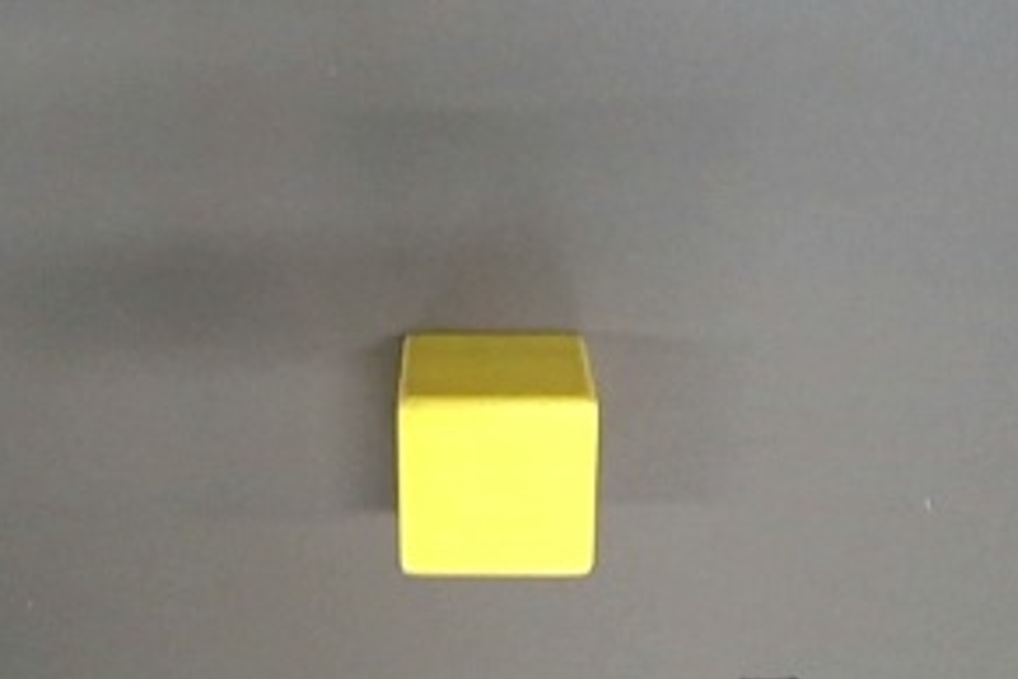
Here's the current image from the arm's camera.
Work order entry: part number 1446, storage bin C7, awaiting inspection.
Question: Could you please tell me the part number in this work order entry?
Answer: Part number 1446

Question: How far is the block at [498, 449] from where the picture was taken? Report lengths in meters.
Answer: 0.339 m.

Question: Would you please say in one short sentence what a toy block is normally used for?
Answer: It is normally used for stacking and building things.

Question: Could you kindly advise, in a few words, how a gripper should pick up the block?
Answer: Grip gently by opposite sides

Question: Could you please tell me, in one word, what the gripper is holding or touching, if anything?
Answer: Nothing

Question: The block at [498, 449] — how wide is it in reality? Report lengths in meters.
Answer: 0.051 m.

